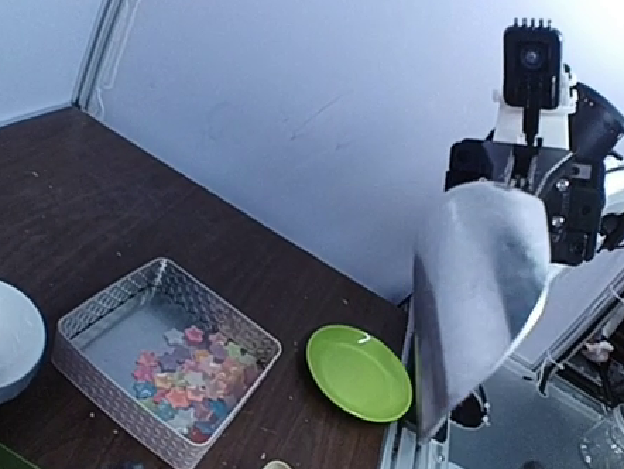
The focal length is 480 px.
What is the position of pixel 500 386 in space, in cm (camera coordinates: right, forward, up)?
(30.8, 71.1, -24.8)

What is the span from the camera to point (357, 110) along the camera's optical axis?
0.73 m

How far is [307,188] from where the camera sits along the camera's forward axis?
31.83 inches

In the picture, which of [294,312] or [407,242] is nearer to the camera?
[294,312]

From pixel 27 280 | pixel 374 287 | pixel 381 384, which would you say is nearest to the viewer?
pixel 27 280

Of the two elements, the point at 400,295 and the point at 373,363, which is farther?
the point at 400,295

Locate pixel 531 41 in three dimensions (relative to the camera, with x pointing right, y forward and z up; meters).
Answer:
(0.124, 0.236, 0.110)

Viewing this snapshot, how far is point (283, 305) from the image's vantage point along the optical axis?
24.87 inches

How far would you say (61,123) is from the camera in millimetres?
718

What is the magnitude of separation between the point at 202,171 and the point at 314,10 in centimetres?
35.0

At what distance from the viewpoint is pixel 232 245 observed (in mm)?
685

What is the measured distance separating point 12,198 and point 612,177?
2.343ft

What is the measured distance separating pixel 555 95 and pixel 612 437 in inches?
25.63

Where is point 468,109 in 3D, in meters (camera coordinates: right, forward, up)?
(0.238, 0.685, 0.192)

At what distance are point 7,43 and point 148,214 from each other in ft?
1.15

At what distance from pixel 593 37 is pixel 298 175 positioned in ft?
1.74

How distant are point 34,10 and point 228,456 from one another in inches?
26.51

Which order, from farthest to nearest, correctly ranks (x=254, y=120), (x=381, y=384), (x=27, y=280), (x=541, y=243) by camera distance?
(x=254, y=120), (x=381, y=384), (x=27, y=280), (x=541, y=243)

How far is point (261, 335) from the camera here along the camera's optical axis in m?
0.50

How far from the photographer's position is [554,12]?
23.18 inches

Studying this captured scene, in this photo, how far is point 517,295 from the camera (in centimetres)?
12.3

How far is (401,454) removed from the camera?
506mm

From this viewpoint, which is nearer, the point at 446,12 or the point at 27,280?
the point at 27,280
